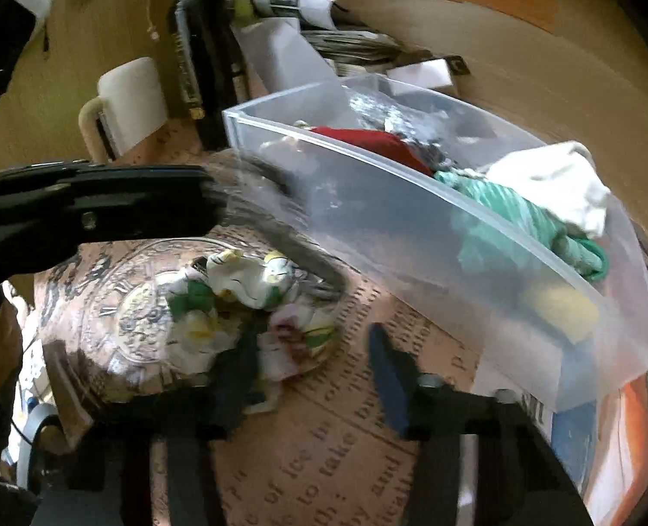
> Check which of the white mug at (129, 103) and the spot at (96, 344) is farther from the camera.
the white mug at (129, 103)
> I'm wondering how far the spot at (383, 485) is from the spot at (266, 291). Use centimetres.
9.7 cm
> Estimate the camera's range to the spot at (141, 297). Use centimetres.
13.3 cm
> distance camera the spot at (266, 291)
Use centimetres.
11.2 cm
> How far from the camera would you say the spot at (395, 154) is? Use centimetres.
9.0 cm
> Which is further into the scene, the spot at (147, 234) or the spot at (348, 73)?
the spot at (348, 73)
